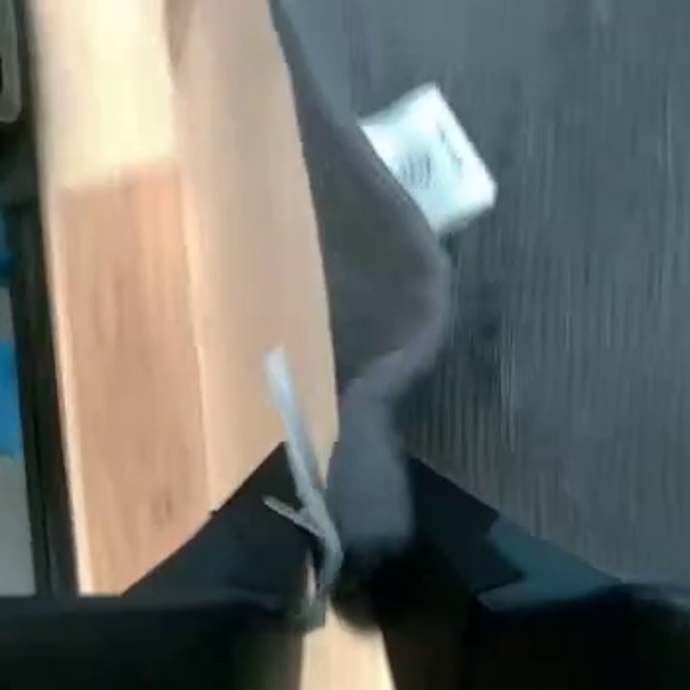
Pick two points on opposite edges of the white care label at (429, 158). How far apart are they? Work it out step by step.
Physical span ≈ 3.1 cm
Edge pixels: (395, 101), (468, 221)
Span in the image = sqrt((468 - 395)^2 + (221 - 101)^2) = 140 px
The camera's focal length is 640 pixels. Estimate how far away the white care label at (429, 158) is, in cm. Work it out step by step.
Distance from the camera = focal length * physical span / span in the image = 640 * 3.1 / 140 = 14.2 cm
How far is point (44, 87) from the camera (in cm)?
19.1
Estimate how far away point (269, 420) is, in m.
0.158
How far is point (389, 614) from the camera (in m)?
0.084
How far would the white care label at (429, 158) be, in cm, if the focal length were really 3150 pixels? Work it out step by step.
Distance from the camera = focal length * physical span / span in the image = 3150 * 3.1 / 140 = 69.8 cm
